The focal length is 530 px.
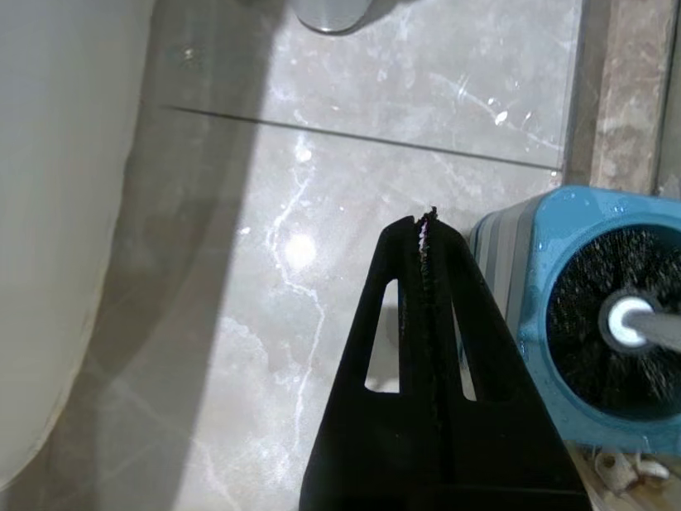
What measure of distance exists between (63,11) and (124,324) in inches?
7.60

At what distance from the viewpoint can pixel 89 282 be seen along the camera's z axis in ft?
1.159

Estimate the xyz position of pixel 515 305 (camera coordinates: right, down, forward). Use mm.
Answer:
(69, 20, 208)

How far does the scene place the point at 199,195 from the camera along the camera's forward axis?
1.183 ft

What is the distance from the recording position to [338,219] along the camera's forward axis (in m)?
0.360

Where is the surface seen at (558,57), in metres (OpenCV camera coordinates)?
(0.151, -0.138, 0.361)

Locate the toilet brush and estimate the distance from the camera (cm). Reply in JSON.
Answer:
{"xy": [632, 324], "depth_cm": 18.7}

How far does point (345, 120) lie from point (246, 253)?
4.40 inches

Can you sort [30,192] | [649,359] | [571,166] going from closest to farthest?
[649,359]
[30,192]
[571,166]

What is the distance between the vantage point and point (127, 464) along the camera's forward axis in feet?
1.209

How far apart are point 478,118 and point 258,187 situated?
0.158 m

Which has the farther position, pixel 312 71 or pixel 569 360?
pixel 312 71

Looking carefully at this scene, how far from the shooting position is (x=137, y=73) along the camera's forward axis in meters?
0.353

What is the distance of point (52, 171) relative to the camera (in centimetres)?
29.6

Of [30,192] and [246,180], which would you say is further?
[246,180]

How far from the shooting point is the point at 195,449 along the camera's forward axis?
36.7 cm

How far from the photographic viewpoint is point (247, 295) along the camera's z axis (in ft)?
1.189

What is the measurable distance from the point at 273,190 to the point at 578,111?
0.701ft
